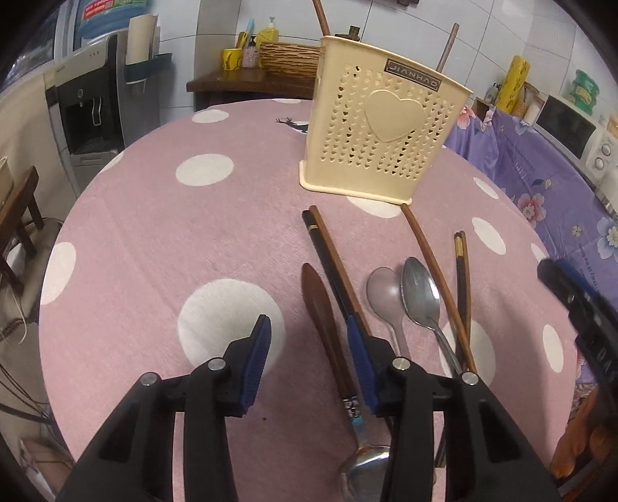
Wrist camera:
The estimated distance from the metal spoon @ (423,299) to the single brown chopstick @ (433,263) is 5.8 cm.
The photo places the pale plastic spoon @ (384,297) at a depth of 15.6 cm.
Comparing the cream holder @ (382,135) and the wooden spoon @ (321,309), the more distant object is the cream holder.
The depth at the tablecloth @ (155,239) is 16.5 cm.
